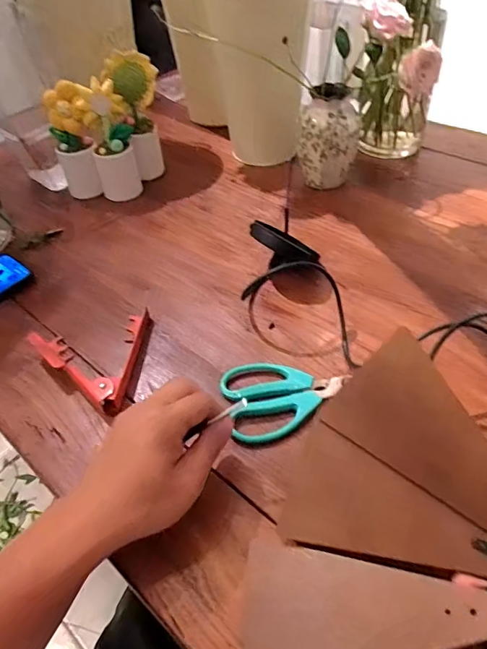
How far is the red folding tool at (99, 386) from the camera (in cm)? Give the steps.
Edges: (27, 338), (149, 338)
Real span across the view ≈ 13.7 cm
Span in the image = 149 - 27 = 122 px
Focal length ≈ 460 px
Depth = focal length × real span / span in the image = 460 × 13.7 / 122 = 51.7 cm
